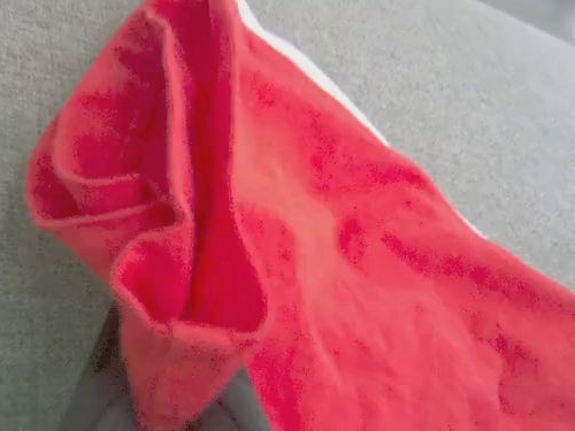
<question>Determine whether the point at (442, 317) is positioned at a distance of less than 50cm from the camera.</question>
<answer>Yes.</answer>
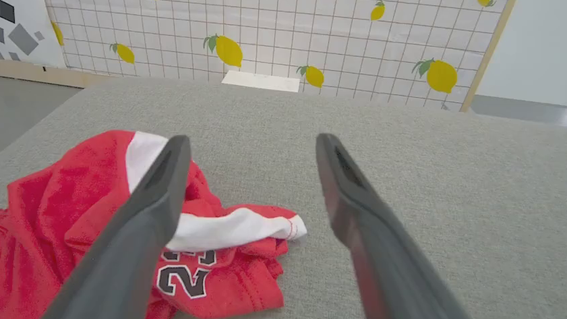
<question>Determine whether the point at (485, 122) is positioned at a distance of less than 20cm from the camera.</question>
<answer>No.</answer>
